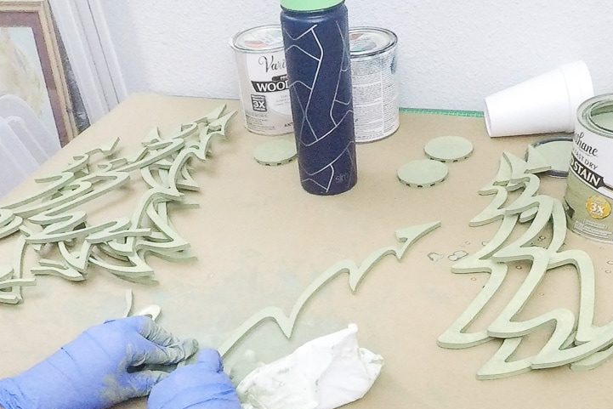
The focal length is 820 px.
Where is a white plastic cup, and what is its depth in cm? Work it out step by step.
Position in the image: (540, 103)
Edge pixels: (485, 124), (591, 82)
Apparent size = sqrt((591 - 485)^2 + (124 - 82)^2) = 114 px
Actual size: about 12.7 cm
Distance from the camera = focal length * actual size / apparent size = 820 * 12.7 / 114 = 91.4 cm
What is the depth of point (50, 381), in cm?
65.7
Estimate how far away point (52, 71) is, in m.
1.10
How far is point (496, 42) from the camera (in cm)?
94.5
